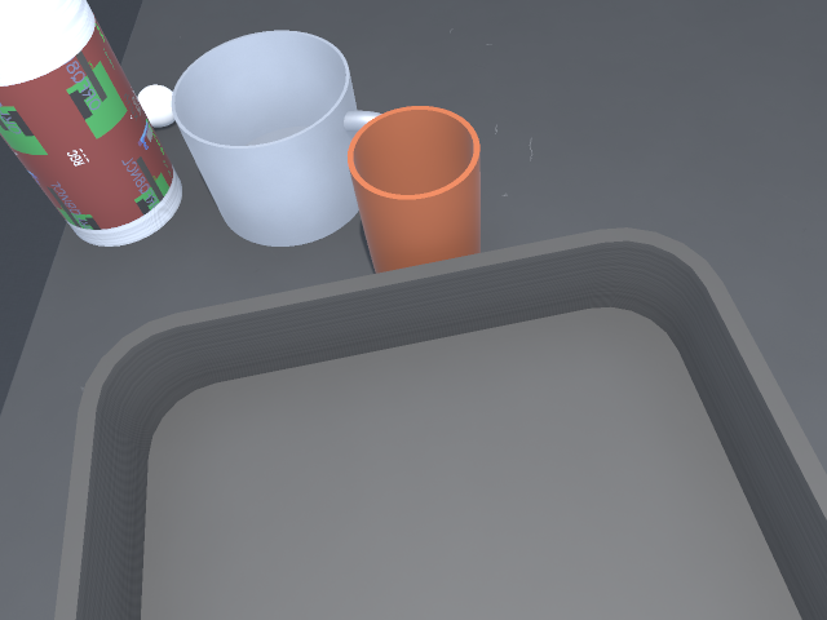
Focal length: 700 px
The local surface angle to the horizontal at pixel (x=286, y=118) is 90 deg.
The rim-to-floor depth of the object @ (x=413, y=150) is 0.09 m.
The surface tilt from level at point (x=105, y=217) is 90 deg.
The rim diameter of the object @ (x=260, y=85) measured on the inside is 0.09 m.
